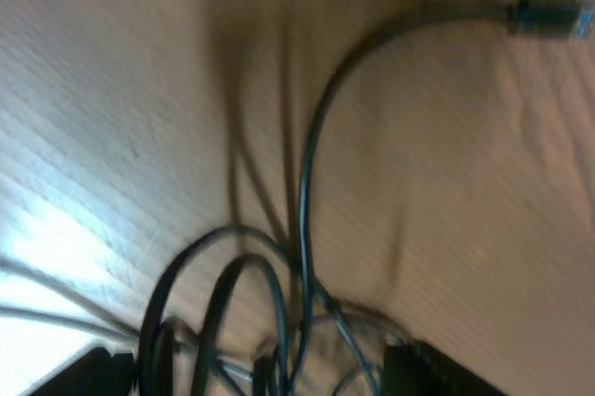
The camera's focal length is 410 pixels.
Prompt: What would it take, sideways and vertically, for the arm to point at the small plug at <552, 18>? In millimetres, please. No need to be exact.
Response: right 131 mm; up 74 mm

Prompt: Forward gap along the gripper's axis between gripper tips and the small plug at <552, 18>? In millimetres, please. No need to be exact.
Response: 130 mm

